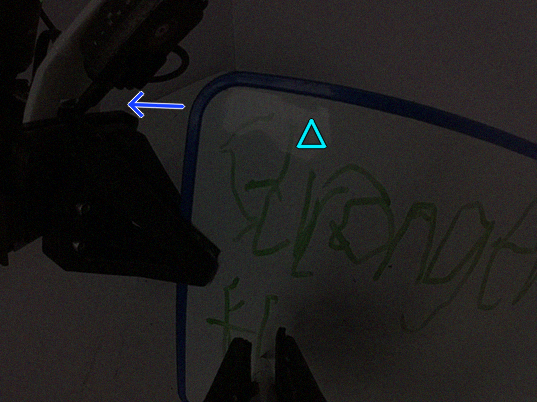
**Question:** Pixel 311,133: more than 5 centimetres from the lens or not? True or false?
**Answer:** true

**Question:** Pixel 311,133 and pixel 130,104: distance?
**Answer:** ~51 centimetres

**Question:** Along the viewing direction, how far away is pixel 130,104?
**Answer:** ~50 centimetres

